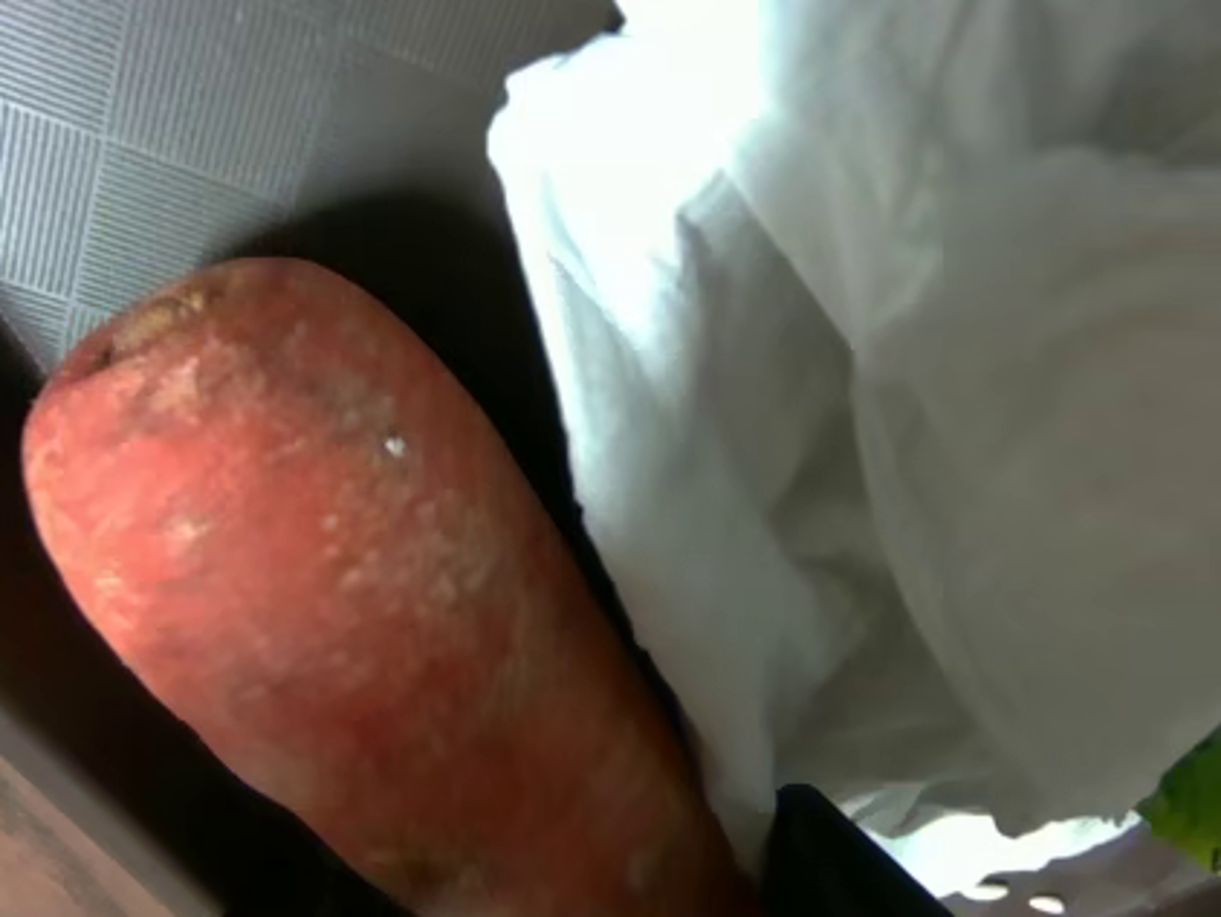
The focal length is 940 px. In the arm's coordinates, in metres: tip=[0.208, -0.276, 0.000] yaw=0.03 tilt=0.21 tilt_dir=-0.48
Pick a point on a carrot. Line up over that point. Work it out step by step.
Carrot: at (305, 545)
Spot straight below the gripper: (569, 835)
Offset right in the image ≈ -0.020 m
Offset up in the image ≈ 0.044 m
Image right, in the arm's axes = (cos(yaw), sin(yaw)) = (cos(0.03), sin(0.03)) = (1.000, 0.030)
Image up, in the arm's axes = (-sin(yaw), cos(yaw)) = (-0.030, 1.000)
Move = offset right · image right + offset up · image up = -0.020 · (1.000, 0.030) + 0.044 · (-0.030, 1.000) = (-0.021, 0.043) m
New position = tip + move = (0.208, -0.276) + (-0.021, 0.043) = (0.187, -0.233) m
Distance to move = √((-0.021)² + 0.043²) = 0.048 m
Lined up to begin with (within 0.02 m)? 0.048 ≥ 0.02, so no
